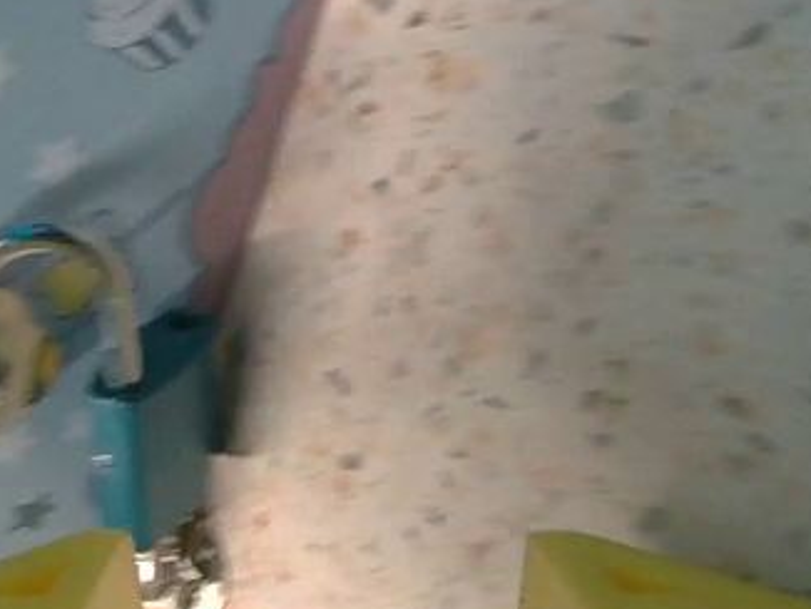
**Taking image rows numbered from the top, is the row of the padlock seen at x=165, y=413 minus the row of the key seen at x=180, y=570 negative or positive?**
negative

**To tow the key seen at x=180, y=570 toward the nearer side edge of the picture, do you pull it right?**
no

